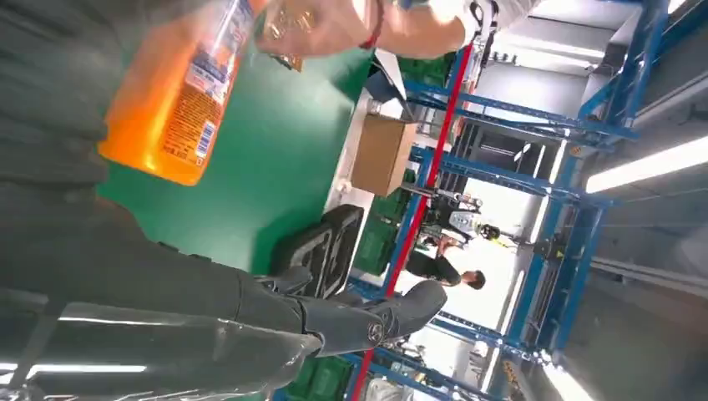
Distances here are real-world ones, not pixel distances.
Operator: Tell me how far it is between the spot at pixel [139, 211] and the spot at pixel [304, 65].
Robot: 37.2 cm
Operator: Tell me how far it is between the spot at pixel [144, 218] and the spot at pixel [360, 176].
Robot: 71.8 cm
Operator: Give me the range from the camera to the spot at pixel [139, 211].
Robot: 38.3 cm
